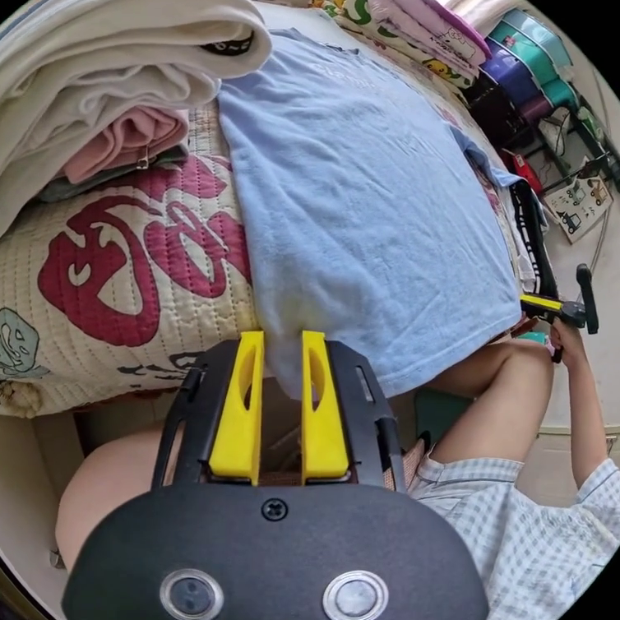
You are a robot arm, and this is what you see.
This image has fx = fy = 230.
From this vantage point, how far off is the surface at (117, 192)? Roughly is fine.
Roughly 131 millimetres.

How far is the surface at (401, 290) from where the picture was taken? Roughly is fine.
Its depth is about 223 millimetres.

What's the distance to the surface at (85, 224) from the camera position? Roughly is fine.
Around 111 millimetres.

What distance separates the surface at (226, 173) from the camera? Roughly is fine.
Close to 183 millimetres.

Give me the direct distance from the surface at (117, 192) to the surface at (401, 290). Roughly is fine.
Close to 272 millimetres.

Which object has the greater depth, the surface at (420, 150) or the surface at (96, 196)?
Farther: the surface at (420, 150)

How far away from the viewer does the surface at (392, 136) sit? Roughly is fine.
Its depth is about 302 millimetres.

